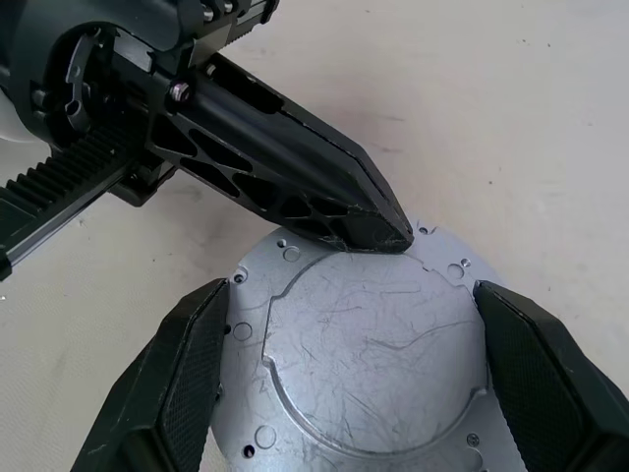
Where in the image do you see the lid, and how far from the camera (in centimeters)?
(373, 364), 9.0 centimeters

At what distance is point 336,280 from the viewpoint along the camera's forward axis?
10.2 cm

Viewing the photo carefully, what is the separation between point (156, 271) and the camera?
0.140 meters

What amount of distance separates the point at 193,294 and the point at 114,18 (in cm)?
6.1

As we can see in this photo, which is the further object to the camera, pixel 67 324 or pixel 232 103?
pixel 67 324

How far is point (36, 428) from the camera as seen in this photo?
113 millimetres

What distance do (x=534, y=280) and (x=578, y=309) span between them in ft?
0.058

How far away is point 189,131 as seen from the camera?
3.50 inches

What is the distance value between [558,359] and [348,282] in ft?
0.159

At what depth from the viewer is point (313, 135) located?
97 millimetres

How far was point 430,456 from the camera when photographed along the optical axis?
0.081 meters

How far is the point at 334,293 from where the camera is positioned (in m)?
0.100

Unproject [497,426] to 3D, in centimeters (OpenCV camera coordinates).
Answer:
(4.1, 4.2, 8.5)

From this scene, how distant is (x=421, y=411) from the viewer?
85 mm

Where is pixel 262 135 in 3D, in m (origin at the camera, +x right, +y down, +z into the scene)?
(-0.011, -0.023, 0.090)

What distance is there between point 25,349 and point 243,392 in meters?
0.085
